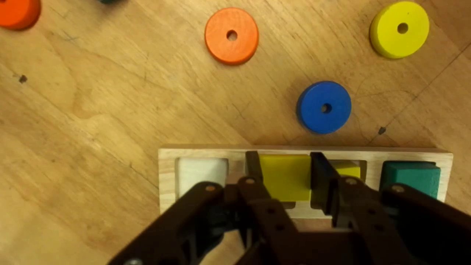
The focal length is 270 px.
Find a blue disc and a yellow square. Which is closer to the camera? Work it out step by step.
Blue disc: at (324, 101), depth ≈ 19.0 cm
Yellow square: at (285, 168), depth ≈ 16.5 cm
Comparison: 16.5 < 19.0
Closer to the camera: yellow square
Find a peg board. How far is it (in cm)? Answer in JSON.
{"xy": [373, 155], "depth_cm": 19.4}
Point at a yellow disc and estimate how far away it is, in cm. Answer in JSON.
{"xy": [399, 25], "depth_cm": 18.5}
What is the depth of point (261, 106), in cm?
20.0
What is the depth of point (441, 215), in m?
0.102
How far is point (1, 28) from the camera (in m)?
0.187
